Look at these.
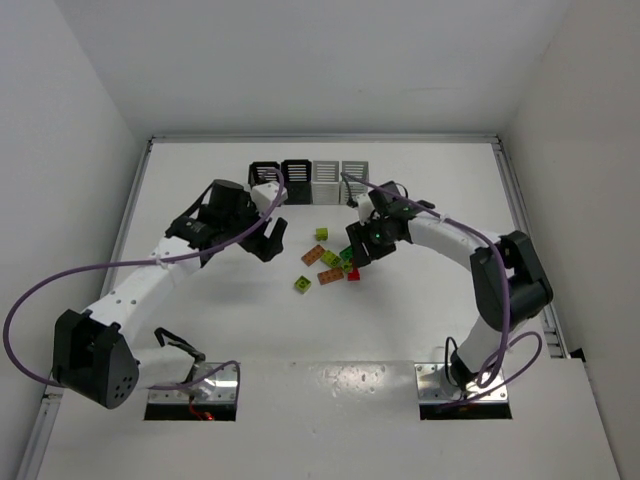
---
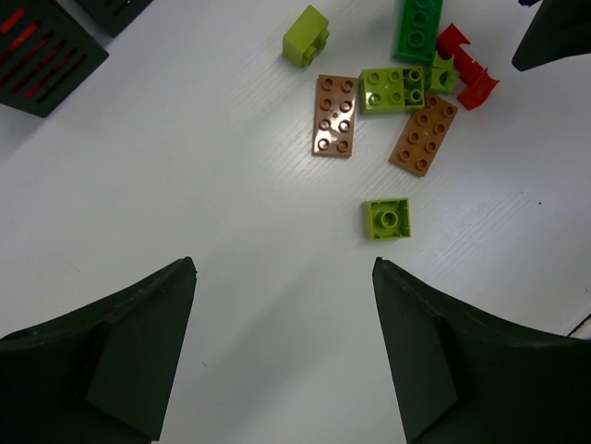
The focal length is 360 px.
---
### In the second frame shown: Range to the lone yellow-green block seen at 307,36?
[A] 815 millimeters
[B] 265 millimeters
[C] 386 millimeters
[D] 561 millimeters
[B] 265 millimeters

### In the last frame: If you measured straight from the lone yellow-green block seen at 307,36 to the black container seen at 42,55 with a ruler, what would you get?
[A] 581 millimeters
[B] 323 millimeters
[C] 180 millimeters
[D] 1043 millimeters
[C] 180 millimeters

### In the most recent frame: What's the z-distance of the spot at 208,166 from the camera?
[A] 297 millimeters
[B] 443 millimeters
[A] 297 millimeters

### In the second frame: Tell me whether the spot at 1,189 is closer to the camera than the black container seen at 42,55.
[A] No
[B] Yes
[A] No

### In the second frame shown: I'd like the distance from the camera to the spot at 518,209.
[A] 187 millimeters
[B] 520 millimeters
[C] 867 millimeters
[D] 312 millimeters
[D] 312 millimeters

